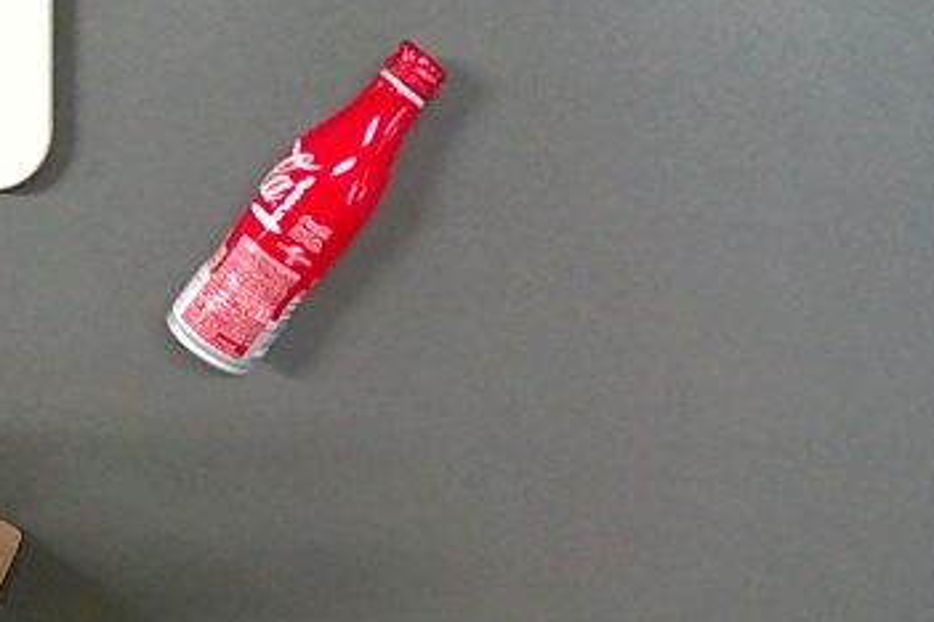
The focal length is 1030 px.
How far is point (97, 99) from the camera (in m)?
0.539
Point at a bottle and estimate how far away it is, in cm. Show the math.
Location: (317, 198)
Edge pixels: (197, 351), (427, 56)
Span in the image = sqrt((427 - 197)**2 + (351 - 56)**2) = 374 px
Physical span ~ 18.4 cm
Distance from the camera = focal length * physical span / span in the image = 1030 * 18.4 / 374 = 50.7 cm
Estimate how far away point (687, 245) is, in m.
0.543
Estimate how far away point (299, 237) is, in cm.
49.8
